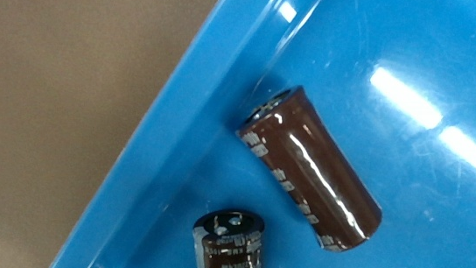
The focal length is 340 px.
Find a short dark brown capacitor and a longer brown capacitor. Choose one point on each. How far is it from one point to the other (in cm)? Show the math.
Short dark brown capacitor: at (231, 256), depth: about 13.2 cm
Longer brown capacitor: at (311, 171), depth: about 12.0 cm
Difference across the image: about 4.4 cm
Depth difference = 13.2 - 12.0 = 1.2 cm
Total distance = sqrt(difference across the image^2 + depth difference^2) = sqrt(4.4^2 + 1.2^2) = 4.6 cm
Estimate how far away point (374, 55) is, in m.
0.130
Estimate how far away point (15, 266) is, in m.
0.172
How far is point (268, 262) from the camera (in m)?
0.164
